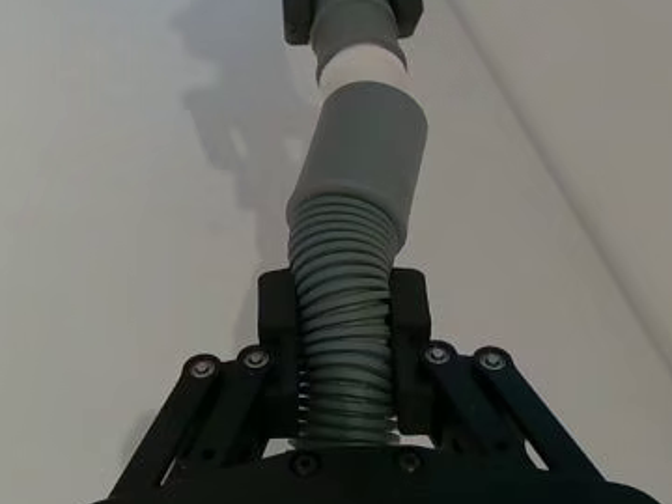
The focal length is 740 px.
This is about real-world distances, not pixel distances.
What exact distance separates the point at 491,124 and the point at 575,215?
0.093 meters

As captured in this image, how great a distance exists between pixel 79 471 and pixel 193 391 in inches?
5.49

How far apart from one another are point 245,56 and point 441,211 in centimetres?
15.9

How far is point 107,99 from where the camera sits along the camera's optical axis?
39.0 cm

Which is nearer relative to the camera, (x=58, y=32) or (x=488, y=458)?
(x=488, y=458)

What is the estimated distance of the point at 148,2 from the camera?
0.456 metres

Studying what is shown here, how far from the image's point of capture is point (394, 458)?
127 millimetres

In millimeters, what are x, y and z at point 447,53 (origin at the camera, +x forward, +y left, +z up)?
(591, -90, 163)

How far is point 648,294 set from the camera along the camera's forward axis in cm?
47.6

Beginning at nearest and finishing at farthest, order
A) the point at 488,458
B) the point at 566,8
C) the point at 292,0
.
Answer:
the point at 488,458
the point at 292,0
the point at 566,8

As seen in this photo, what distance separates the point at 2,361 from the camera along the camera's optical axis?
0.915 feet

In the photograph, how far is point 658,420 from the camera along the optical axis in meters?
0.406

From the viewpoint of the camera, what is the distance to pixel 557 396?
388 millimetres

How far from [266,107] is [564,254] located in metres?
0.211

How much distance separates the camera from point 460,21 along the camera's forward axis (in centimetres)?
64.3

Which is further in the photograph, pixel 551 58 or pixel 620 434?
pixel 551 58

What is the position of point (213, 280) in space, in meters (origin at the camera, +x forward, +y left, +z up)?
(0.348, 0.058, -0.013)

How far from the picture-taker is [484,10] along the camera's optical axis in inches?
25.57

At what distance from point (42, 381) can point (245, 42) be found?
0.274m

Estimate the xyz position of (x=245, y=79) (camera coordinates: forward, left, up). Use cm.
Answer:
(45.0, 5.7, 10.8)

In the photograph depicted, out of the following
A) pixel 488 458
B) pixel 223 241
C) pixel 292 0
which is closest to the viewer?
pixel 488 458

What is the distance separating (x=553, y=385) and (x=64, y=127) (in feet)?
0.937

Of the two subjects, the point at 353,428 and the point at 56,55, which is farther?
the point at 56,55
